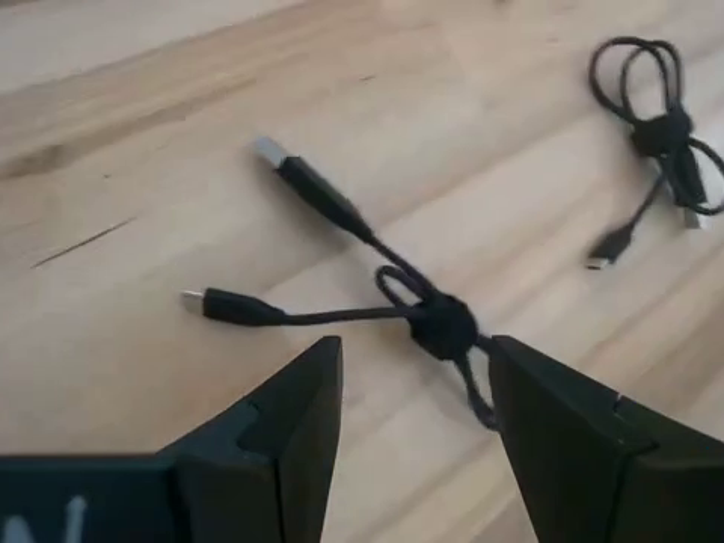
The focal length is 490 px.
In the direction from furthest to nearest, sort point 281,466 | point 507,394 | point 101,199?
point 101,199
point 507,394
point 281,466

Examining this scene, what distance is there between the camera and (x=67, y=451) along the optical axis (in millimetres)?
137

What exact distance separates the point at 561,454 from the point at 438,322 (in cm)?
9.8

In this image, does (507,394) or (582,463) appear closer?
(582,463)

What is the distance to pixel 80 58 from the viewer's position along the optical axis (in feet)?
0.516

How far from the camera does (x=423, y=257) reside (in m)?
0.188

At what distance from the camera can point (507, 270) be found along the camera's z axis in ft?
0.658

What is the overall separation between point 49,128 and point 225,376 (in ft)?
0.304

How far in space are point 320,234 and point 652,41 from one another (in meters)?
0.207

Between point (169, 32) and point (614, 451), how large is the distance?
18.0 centimetres

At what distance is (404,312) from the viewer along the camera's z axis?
169mm

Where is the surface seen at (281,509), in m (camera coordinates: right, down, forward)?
(-0.010, 0.030, 0.061)

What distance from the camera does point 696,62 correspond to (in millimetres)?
273

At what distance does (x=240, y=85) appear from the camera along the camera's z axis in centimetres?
17.4

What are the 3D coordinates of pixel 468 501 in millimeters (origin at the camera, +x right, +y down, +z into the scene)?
(39, 84, 176)

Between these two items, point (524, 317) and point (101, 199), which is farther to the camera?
point (524, 317)

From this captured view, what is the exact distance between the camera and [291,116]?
179mm

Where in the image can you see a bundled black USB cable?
(417, 308)
